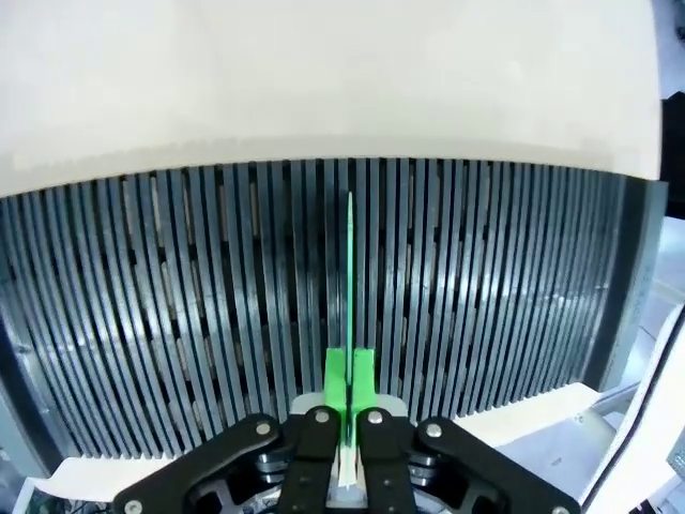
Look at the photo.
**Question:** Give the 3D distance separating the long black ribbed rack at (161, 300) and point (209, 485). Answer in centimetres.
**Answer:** 12.3 centimetres.

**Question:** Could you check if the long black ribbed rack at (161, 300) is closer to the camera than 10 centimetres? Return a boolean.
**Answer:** False

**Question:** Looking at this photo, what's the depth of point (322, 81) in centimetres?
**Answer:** 18.7 centimetres.

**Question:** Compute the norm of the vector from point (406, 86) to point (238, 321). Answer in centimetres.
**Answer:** 15.9 centimetres.

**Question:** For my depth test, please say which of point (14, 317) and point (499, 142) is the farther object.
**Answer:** Point (499, 142).

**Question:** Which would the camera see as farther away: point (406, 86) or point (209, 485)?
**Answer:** Point (406, 86).

